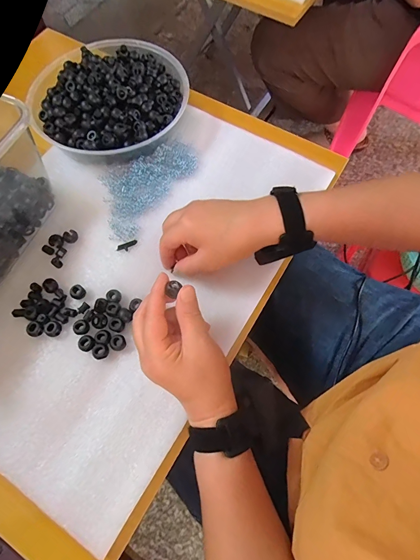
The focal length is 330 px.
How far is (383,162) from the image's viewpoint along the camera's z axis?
3.422ft

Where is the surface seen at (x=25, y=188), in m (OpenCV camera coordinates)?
(-0.212, -0.105, 0.381)

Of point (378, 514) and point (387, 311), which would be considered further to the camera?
point (387, 311)

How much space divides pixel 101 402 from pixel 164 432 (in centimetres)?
7.6

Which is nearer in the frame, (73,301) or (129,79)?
(73,301)

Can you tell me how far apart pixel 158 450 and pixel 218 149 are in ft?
1.30

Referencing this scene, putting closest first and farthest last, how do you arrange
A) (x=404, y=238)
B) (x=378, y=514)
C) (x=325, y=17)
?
(x=378, y=514), (x=404, y=238), (x=325, y=17)

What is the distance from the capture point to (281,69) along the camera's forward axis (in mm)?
763

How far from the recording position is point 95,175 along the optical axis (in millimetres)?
463

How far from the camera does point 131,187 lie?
1.474ft

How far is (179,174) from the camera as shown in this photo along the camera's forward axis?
458mm

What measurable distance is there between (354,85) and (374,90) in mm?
46

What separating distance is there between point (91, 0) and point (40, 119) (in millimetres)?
1210

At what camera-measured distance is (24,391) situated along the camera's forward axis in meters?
0.36

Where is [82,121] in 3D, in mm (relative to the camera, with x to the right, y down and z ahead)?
(-171, -211, 444)

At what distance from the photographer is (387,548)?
0.623 feet

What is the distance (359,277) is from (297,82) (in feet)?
1.85

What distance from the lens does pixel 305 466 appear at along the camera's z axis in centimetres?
32.1

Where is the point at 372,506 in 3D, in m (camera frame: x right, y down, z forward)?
(0.106, 0.148, 0.216)

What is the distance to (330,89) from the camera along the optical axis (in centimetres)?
79.7

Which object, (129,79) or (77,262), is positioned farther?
(129,79)

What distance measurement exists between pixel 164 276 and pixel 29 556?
29.0cm

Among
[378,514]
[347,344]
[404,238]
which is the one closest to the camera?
[378,514]
